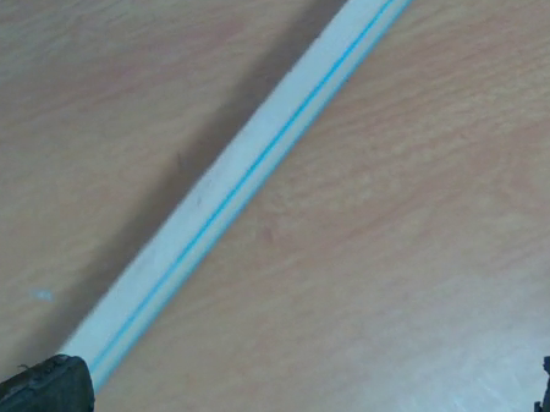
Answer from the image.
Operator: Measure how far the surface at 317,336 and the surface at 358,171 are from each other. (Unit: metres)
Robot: 0.086m
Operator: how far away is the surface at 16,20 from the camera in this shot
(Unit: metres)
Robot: 0.233m
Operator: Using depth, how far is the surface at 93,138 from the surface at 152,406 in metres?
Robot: 0.132m
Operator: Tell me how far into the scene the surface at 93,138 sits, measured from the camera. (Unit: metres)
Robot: 0.234m
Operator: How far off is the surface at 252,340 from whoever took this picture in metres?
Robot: 0.237m
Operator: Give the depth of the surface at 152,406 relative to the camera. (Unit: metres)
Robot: 0.234m
